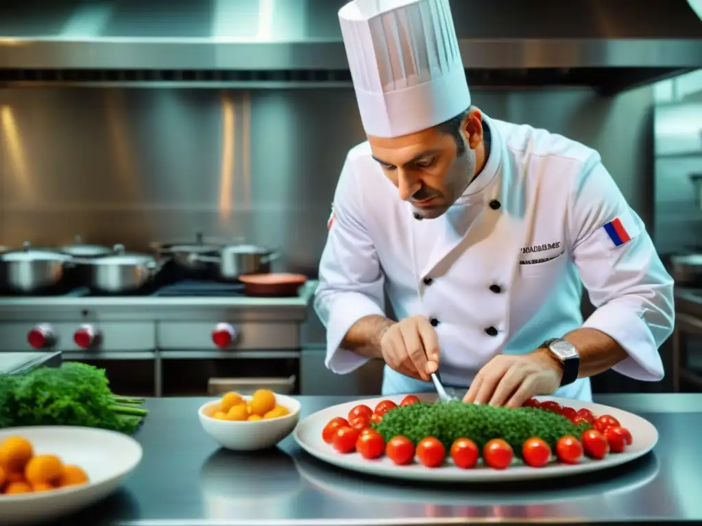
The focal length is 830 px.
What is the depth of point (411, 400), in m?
1.644
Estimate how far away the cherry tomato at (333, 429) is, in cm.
148.3
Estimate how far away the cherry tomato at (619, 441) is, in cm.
141.0
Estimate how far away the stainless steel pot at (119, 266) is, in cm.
334.2
